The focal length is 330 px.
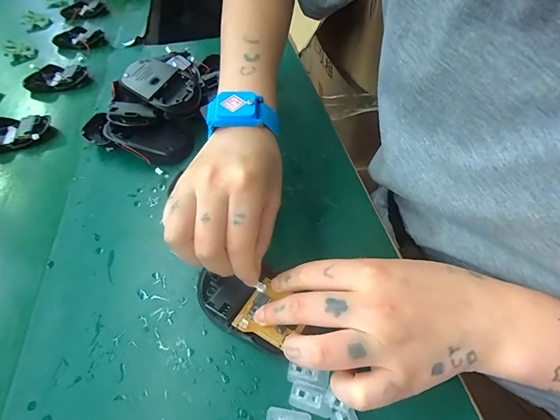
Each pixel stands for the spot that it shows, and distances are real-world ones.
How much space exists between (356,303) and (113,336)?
7.07 inches

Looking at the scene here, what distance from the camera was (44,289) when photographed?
0.276m

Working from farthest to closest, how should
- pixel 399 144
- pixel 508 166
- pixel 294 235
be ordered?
pixel 294 235
pixel 399 144
pixel 508 166

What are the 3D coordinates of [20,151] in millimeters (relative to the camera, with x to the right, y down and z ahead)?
(-317, -72, 405)

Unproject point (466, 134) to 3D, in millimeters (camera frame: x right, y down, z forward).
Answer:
(117, -47, 208)

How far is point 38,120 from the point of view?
0.423 metres

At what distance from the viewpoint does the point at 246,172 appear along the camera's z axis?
8.21 inches

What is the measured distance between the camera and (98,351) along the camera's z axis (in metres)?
0.238

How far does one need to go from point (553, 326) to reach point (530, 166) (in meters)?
0.090

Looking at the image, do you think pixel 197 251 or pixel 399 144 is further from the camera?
pixel 399 144

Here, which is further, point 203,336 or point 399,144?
point 399,144

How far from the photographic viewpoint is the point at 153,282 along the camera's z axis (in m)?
0.275

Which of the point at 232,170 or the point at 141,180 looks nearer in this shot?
the point at 232,170

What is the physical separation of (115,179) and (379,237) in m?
0.278

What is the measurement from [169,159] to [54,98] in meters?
0.273

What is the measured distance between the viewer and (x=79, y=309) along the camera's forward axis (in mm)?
260

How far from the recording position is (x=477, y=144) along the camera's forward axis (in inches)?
7.98

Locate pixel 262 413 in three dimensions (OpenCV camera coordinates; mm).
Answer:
(-11, 128, 208)

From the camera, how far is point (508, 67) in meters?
0.173

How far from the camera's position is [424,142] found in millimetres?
249

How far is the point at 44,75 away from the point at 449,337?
61.9 centimetres

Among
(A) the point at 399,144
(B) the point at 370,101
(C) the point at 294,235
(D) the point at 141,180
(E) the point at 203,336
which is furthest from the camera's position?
(B) the point at 370,101

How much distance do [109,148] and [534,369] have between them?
0.423 metres
